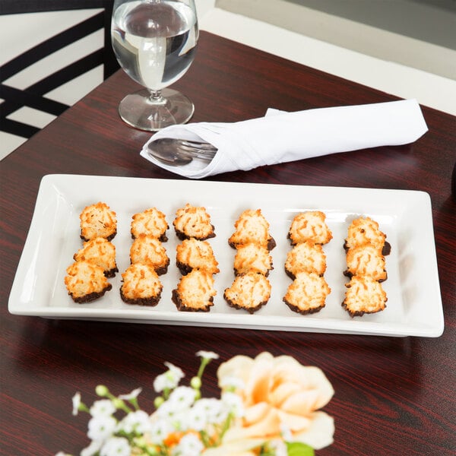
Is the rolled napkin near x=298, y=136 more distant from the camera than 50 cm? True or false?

true

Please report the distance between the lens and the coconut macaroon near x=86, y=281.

Its depth is about 88.6 cm.

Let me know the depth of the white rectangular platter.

The camera is 98.7 cm from the white rectangular platter.

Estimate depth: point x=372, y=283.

I'd say 90.2 cm.

